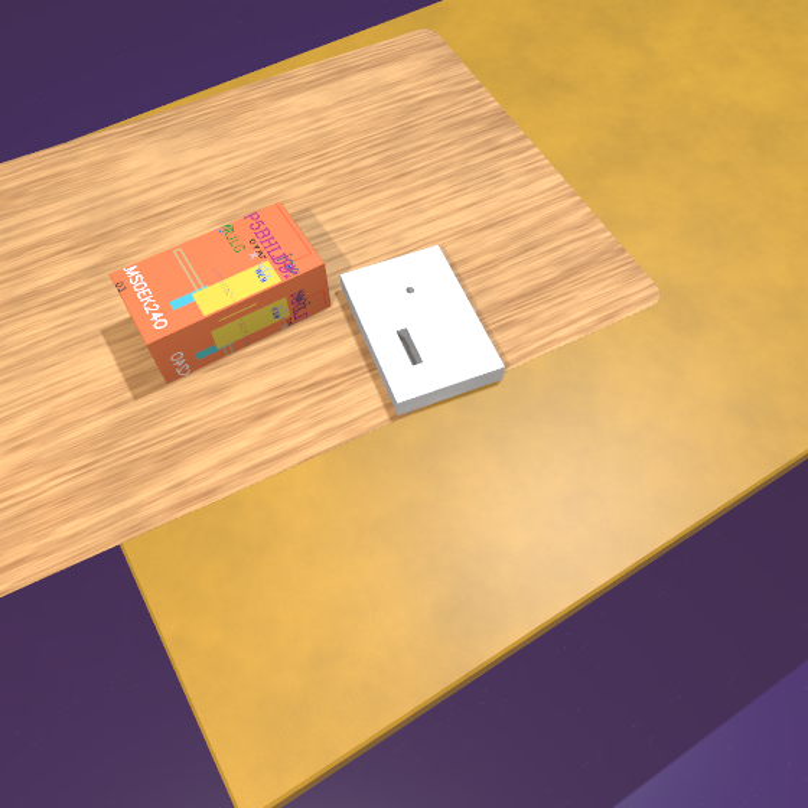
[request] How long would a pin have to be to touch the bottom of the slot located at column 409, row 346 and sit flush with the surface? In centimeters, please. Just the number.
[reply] 1.2
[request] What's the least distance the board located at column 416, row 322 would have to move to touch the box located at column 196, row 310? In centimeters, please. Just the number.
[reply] 1.2
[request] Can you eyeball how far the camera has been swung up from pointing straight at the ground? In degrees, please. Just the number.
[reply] 30
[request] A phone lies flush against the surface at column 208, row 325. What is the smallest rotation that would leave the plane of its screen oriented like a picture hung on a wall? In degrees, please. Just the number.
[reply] 1
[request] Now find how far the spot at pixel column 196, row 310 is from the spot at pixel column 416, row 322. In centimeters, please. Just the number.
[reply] 14.2
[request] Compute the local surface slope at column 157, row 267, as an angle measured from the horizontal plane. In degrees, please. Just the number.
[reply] 0
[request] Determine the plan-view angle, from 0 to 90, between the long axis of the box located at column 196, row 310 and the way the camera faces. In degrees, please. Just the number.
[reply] 60
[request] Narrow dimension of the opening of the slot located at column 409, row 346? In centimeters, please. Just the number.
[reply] 0.8
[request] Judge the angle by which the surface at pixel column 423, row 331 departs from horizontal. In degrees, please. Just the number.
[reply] 0
